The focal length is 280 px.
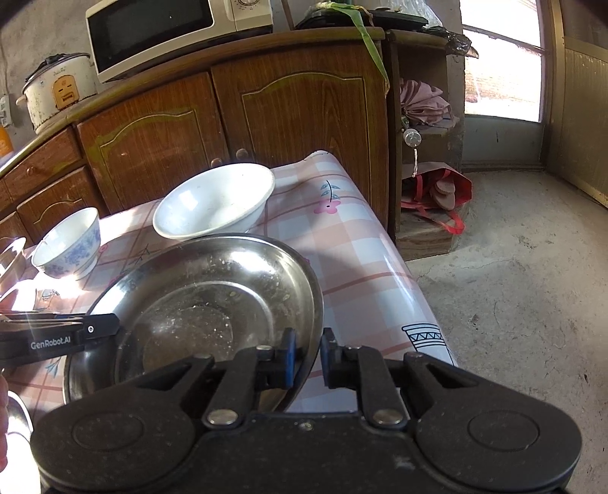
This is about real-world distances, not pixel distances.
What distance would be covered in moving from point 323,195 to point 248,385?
0.972 ft

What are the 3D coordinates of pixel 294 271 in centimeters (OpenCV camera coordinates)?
(-0.7, 0.2, 18.6)

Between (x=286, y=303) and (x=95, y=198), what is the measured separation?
733 mm

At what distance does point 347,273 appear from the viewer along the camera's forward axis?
24.3cm

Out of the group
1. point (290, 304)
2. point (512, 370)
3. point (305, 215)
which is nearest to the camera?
point (290, 304)

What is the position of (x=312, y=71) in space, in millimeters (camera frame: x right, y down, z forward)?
(16, -414, 495)

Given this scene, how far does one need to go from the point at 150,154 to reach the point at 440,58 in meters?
1.084

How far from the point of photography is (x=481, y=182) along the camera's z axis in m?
1.243

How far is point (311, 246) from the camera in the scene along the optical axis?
27.9cm

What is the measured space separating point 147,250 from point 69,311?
0.467 feet

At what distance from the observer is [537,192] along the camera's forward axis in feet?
3.738

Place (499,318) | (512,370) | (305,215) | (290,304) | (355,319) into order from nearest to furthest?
(290,304)
(355,319)
(305,215)
(512,370)
(499,318)

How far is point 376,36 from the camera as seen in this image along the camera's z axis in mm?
426

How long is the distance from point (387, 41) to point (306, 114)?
0.263 metres

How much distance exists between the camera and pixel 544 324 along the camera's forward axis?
60.8 cm

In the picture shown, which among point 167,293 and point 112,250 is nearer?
point 167,293

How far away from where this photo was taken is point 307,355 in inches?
5.22

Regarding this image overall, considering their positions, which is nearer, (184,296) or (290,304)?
(290,304)

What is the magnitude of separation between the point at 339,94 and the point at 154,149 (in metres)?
0.438

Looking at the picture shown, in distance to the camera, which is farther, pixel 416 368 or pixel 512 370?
pixel 512 370

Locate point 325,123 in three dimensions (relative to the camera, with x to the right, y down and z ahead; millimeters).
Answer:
(45, -321, 575)

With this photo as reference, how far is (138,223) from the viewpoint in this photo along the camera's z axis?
400mm

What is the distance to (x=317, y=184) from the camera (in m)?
0.364
